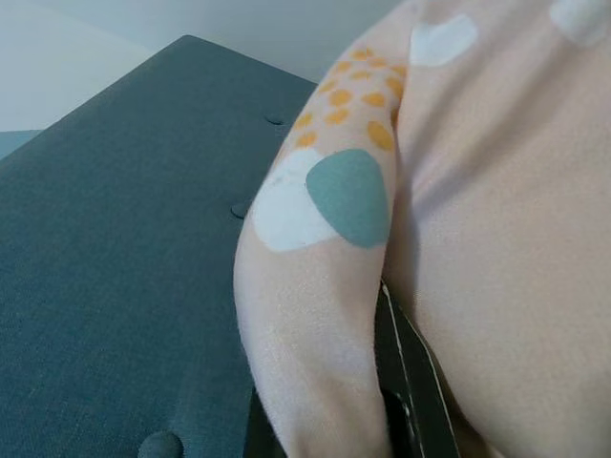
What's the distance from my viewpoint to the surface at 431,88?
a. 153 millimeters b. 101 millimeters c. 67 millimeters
b. 101 millimeters

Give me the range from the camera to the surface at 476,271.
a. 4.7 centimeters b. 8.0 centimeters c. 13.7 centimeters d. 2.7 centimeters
b. 8.0 centimeters

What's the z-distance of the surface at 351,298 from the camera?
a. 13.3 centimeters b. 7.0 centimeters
b. 7.0 centimeters

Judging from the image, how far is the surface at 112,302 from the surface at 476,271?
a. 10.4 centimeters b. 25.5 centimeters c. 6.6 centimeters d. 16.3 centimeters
b. 25.5 centimeters

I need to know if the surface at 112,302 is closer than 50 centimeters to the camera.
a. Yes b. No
a. Yes

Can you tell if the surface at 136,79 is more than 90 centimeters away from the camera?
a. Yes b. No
b. No

